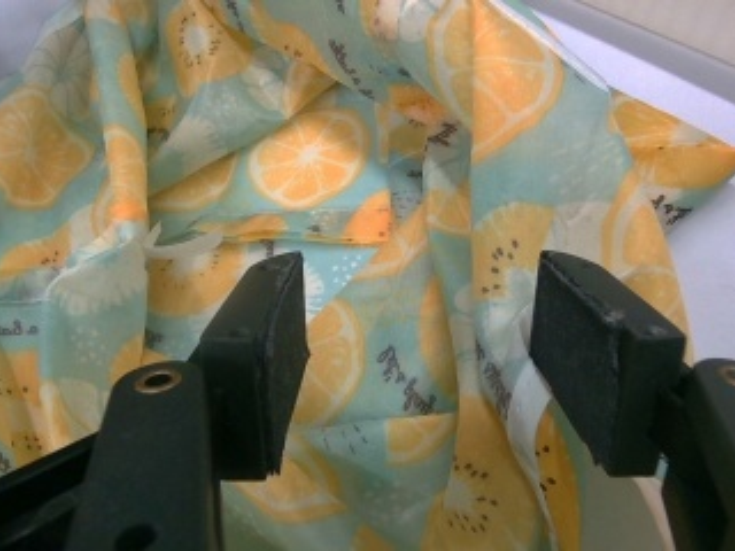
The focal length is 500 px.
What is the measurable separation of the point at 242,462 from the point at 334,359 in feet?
0.224

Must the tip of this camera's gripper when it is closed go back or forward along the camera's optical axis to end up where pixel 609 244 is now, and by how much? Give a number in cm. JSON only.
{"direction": "back", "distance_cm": 2.2}

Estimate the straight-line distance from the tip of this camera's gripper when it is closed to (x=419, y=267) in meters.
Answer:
0.035

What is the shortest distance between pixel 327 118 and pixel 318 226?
51 mm

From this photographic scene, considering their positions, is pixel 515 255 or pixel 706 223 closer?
pixel 515 255

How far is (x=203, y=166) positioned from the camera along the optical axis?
0.204m

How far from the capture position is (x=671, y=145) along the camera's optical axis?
0.470 ft

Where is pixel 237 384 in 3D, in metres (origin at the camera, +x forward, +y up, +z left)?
(0.073, -0.016, 0.019)

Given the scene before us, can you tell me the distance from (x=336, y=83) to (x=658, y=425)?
0.593 feet

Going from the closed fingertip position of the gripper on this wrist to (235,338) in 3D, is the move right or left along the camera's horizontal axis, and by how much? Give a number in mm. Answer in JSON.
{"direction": "left", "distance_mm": 33}

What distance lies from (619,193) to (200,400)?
7.9 centimetres

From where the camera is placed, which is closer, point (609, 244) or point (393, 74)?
point (609, 244)

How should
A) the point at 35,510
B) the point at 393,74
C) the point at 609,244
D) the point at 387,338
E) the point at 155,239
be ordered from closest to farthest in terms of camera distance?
1. the point at 35,510
2. the point at 609,244
3. the point at 387,338
4. the point at 393,74
5. the point at 155,239

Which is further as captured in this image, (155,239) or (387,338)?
(155,239)

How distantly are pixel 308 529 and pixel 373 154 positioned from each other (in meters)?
0.126

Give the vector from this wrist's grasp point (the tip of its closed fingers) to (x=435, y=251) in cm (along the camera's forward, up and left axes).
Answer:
(3.0, 1.3, -0.5)

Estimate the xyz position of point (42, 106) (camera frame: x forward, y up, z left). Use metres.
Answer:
(0.205, 0.068, 0.130)

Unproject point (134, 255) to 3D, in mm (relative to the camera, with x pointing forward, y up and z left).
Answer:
(156, 6, 71)

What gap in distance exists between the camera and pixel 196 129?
0.196 metres

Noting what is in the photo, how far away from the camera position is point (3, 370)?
0.513ft

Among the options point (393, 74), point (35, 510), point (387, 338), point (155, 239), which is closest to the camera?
point (35, 510)

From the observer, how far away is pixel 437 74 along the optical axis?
13.8 centimetres

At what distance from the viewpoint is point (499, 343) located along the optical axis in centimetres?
9.0

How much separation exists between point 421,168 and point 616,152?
0.084 metres

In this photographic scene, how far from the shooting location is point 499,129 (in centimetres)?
11.3

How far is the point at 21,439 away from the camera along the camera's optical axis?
13.5 centimetres

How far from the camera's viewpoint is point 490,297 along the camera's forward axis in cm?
9.2
